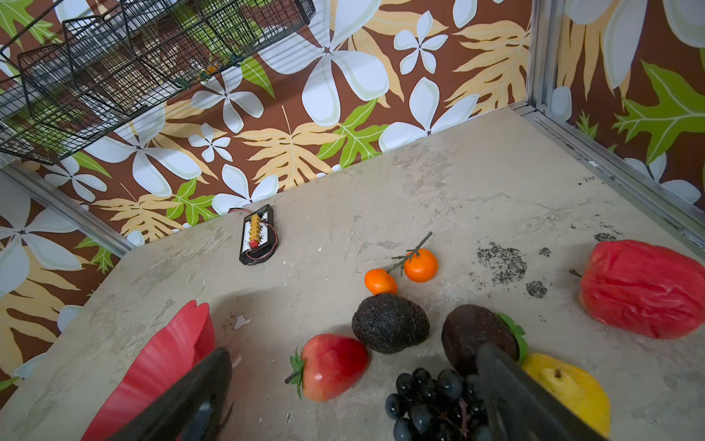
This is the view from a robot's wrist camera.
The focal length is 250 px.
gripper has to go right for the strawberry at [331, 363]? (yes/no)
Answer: No.
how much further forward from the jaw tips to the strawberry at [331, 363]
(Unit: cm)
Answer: 10.5 cm ahead.
